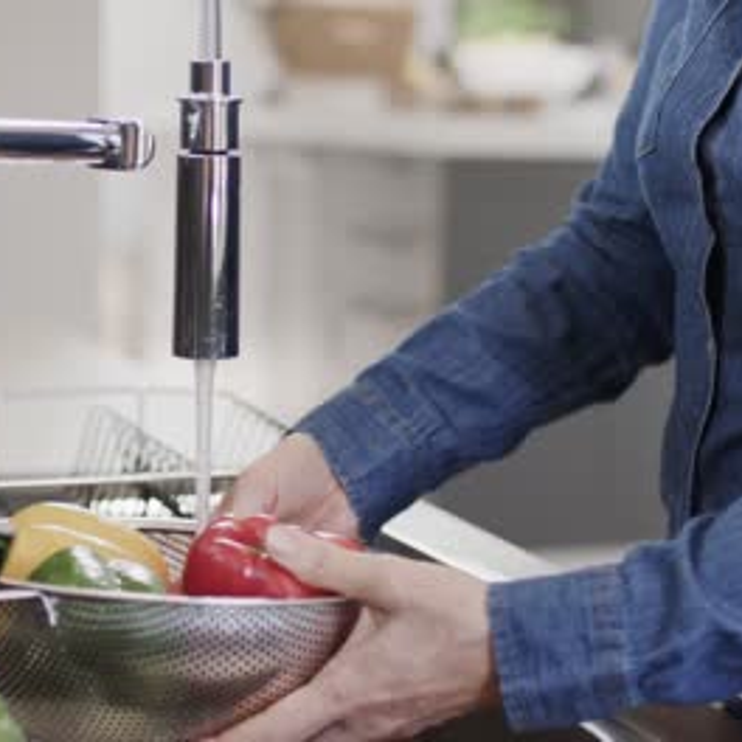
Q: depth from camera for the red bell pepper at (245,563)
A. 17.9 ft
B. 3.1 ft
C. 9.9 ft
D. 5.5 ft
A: D
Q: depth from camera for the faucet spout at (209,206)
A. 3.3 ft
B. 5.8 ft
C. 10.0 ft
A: B
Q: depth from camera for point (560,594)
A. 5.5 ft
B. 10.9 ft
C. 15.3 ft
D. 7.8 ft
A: A
